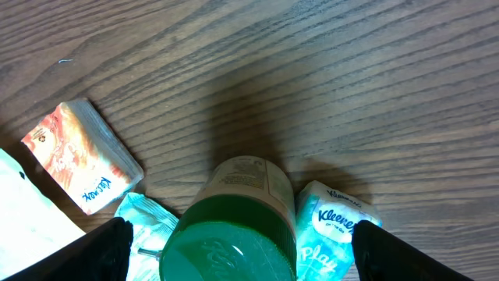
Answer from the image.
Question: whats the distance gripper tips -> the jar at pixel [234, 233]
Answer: around 1.2cm

